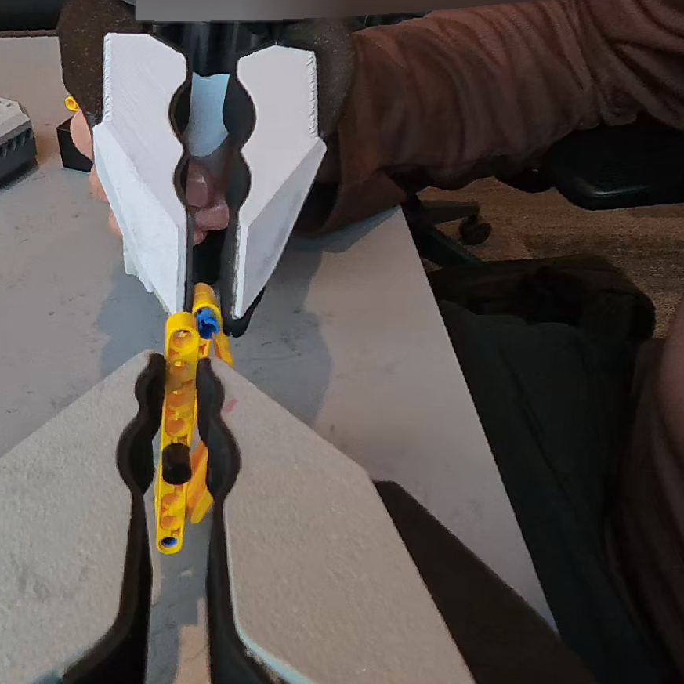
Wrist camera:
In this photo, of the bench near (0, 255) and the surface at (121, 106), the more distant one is the bench near (0, 255).
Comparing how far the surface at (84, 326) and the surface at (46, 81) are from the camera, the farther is the surface at (46, 81).
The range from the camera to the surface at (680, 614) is 29.2 cm.
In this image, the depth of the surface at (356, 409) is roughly 25.3 cm.
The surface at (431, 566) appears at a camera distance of 8.4 cm.
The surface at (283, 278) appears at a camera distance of 31.1 cm.
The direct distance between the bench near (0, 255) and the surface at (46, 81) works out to 24.1 cm.
